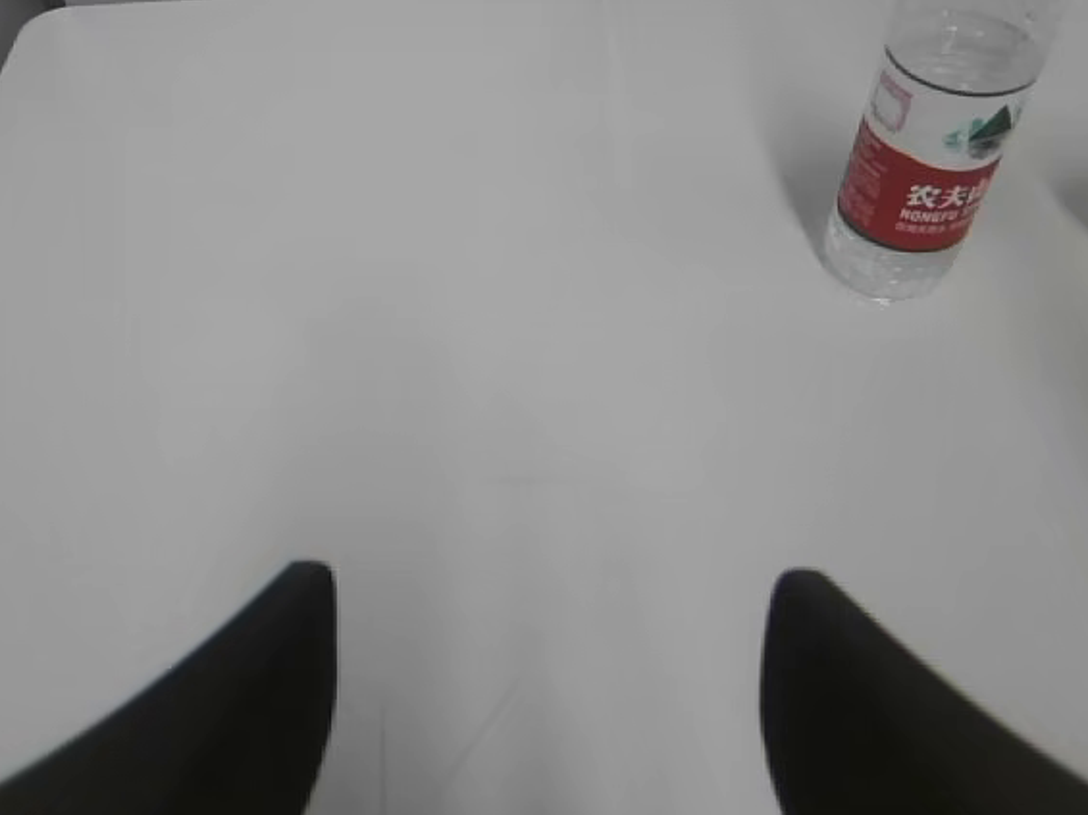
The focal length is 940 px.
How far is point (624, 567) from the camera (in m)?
0.37
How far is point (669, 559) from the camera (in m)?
0.38
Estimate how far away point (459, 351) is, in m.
0.45
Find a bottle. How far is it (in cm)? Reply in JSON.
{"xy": [927, 158], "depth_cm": 39.8}
